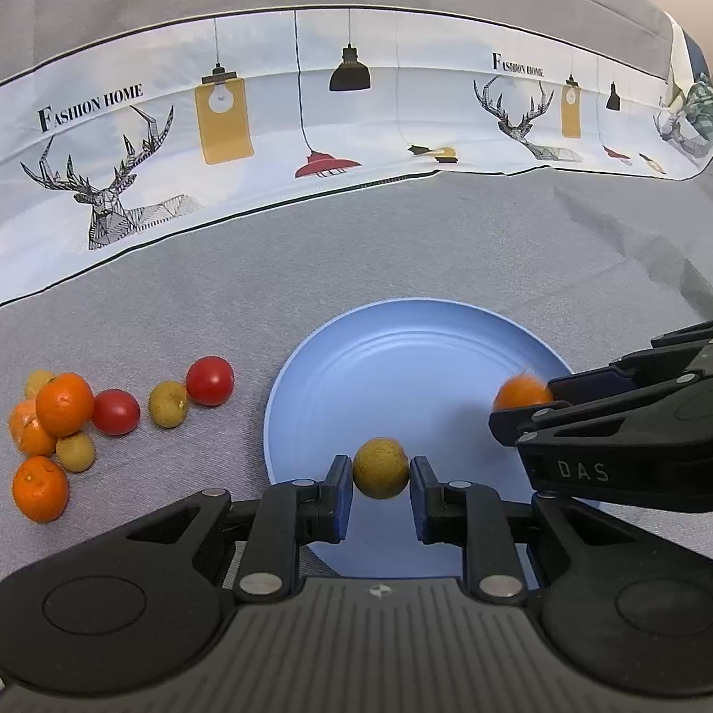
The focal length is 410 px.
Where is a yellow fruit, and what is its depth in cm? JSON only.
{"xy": [380, 466], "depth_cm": 14.2}
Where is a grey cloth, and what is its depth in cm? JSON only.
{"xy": [603, 263], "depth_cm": 38.9}
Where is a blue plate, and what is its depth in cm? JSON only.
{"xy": [417, 372], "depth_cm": 26.5}
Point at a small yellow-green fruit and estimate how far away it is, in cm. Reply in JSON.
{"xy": [75, 451], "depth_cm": 18.4}
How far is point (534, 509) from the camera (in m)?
0.09
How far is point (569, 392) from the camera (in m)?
0.20
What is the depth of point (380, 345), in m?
0.27
